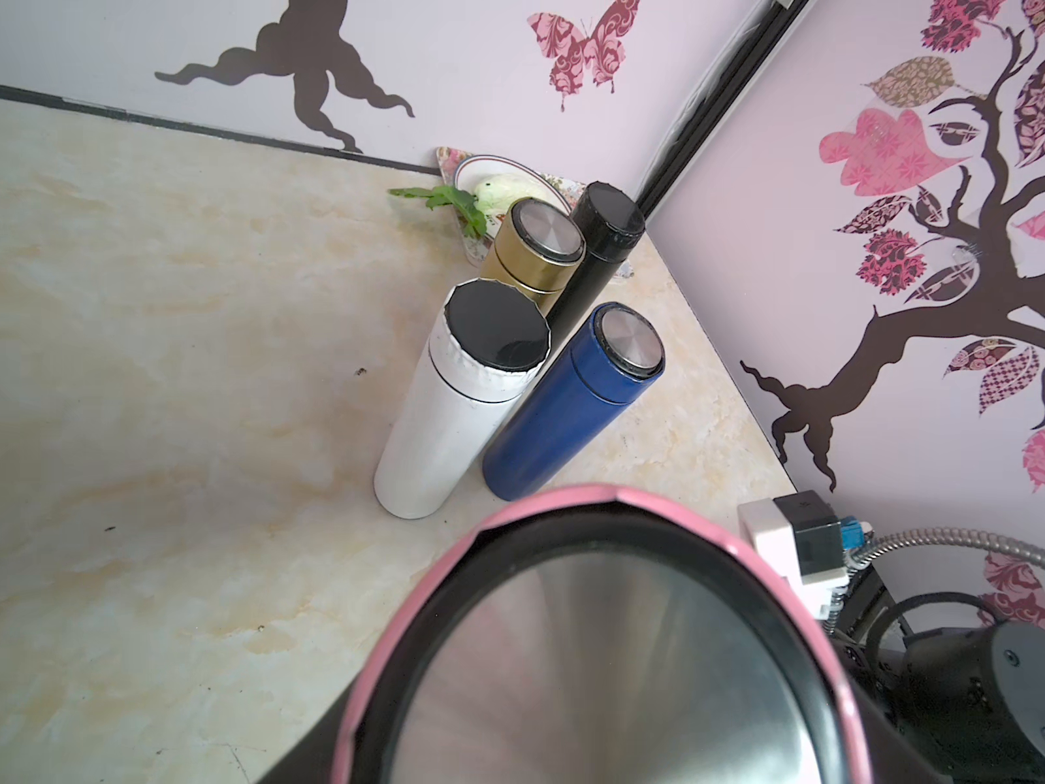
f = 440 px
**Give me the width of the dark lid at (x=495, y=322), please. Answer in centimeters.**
6.0 cm or so.

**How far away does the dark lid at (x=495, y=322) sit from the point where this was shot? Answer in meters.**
Looks like 0.243 m.

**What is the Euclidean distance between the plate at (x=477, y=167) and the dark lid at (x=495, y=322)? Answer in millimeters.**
Estimated: 501 mm.

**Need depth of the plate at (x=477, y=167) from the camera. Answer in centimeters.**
Depth: 65.4 cm.

